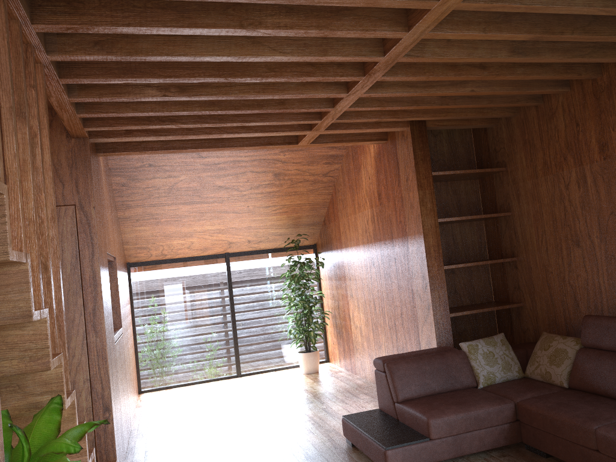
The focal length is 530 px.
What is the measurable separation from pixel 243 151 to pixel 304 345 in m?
2.53

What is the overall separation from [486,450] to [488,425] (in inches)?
5.9

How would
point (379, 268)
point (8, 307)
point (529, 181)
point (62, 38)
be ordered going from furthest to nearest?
point (379, 268) > point (529, 181) > point (62, 38) > point (8, 307)

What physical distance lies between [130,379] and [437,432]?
333 centimetres

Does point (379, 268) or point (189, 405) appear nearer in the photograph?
point (379, 268)

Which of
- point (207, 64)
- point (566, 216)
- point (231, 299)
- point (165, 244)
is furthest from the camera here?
point (231, 299)

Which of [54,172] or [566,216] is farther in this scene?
[566,216]

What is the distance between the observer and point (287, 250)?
6.50 m

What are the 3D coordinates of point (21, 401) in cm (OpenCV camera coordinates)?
(-107, 61, 193)

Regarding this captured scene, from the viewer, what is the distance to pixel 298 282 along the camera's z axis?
628 centimetres

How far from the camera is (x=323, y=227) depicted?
668cm

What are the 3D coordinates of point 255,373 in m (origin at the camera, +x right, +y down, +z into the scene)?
(-0.77, 1.76, 6.71)

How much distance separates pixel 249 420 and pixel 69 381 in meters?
2.62

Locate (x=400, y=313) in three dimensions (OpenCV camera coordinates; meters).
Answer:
(0.75, 0.70, 4.73)

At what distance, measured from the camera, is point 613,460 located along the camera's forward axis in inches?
104

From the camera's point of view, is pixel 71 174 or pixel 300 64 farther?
pixel 71 174

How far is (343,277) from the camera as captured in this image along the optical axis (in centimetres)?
613

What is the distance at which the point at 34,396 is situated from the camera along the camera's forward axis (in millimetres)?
1942

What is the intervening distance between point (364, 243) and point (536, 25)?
304cm

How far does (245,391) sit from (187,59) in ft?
13.7

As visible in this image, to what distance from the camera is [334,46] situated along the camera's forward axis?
2.64m

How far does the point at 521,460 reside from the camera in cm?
316

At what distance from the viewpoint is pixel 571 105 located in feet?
12.2
